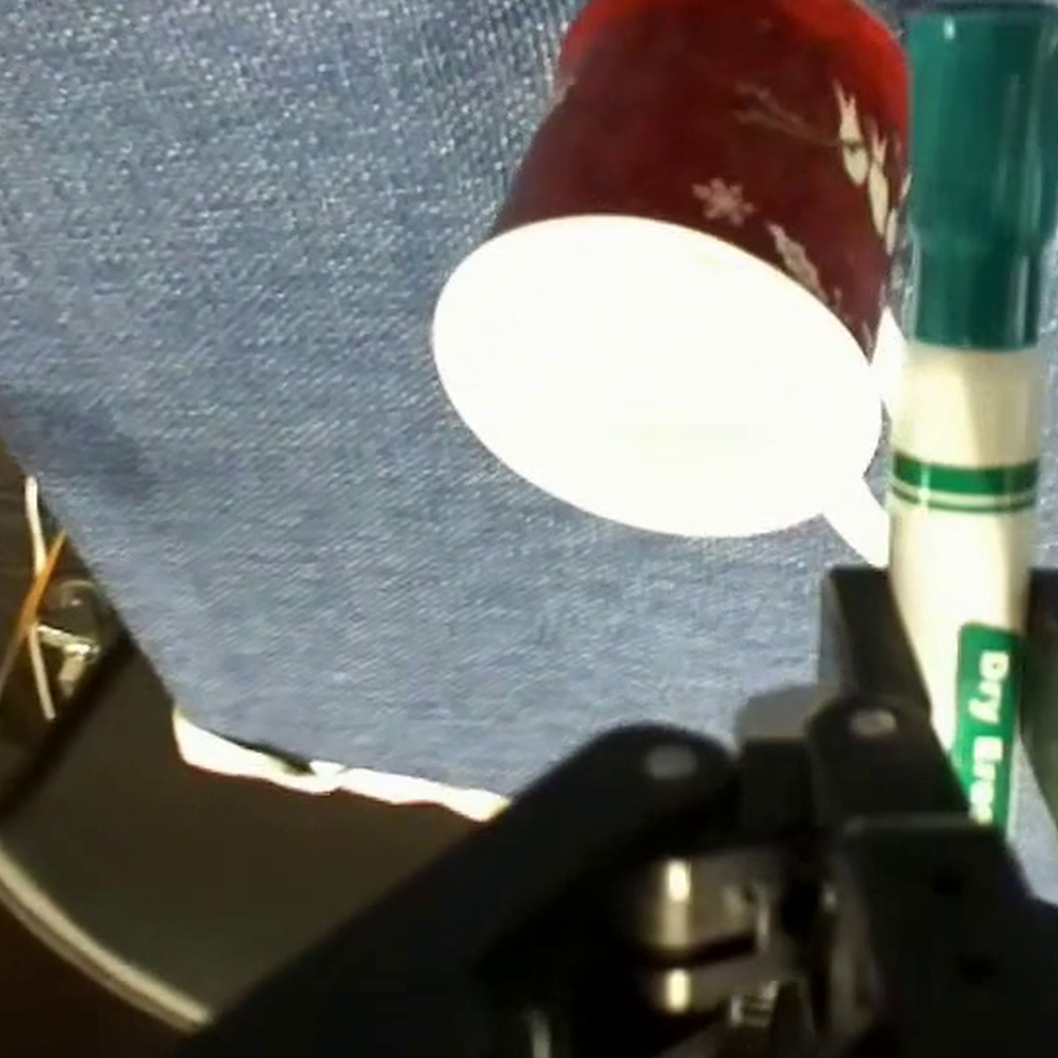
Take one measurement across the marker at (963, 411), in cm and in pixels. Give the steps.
Physical size ~ 1.6 cm
Edges: (897, 405), (1041, 418)
Apparent size = sqrt((1041 - 897)**2 + (418 - 405)**2) = 145 px
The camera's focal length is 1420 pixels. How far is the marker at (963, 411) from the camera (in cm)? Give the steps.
Depth = focal length * physical size / apparent size = 1420 * 1.6 / 145 = 15.7 cm
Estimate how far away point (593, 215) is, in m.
0.26
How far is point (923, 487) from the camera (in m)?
0.16
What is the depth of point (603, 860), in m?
0.11
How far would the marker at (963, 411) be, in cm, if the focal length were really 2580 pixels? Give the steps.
Depth = focal length * physical size / apparent size = 2580 * 1.6 / 145 = 28.5 cm
